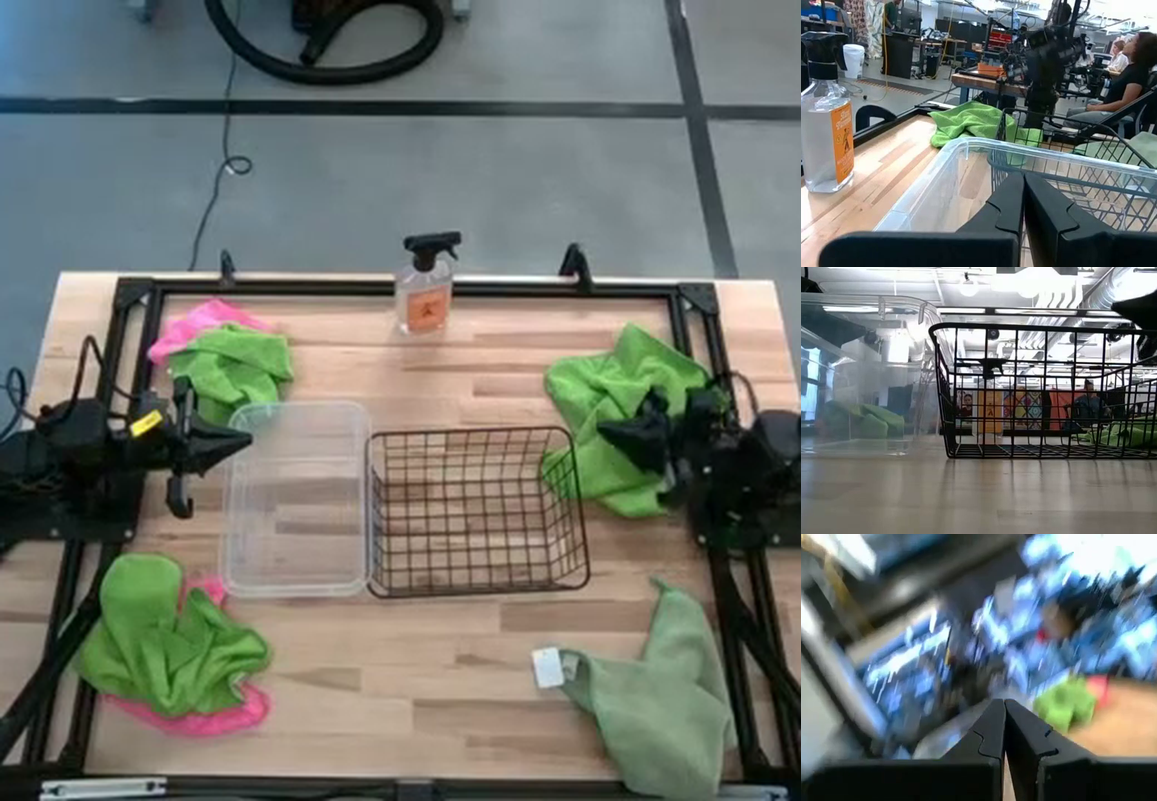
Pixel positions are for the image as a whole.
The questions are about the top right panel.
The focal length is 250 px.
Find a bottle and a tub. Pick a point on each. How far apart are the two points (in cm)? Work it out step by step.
Bottle: at (825, 115), depth ~ 32.8 cm
Tub: at (1063, 173), depth ~ 26.2 cm
Difference in the image plane ~ 30.6 cm
Depth difference = 32.8 - 26.2 = 6.6 cm
Straight-line distance = sqrt(difference in the image plane**2 + depth difference**2) = sqrt(30.6**2 + 6.6**2) = 31.3 cm
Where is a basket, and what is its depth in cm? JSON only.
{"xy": [1094, 166], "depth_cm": 25.7}
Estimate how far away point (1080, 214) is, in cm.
6.8
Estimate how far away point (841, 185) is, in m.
0.38
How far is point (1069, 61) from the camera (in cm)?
56.7
